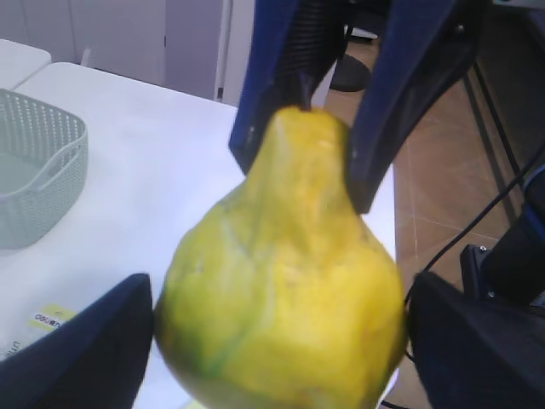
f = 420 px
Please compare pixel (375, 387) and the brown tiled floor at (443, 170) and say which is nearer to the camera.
pixel (375, 387)
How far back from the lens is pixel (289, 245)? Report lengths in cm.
9.7 centimetres
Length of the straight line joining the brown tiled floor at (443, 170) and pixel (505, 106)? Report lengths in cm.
74.6 centimetres
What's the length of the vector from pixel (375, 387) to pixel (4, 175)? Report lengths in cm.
54.5 centimetres
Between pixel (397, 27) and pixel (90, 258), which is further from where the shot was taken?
pixel (90, 258)
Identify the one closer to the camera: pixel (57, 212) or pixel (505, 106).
pixel (57, 212)
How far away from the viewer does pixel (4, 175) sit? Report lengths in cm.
51.2 centimetres
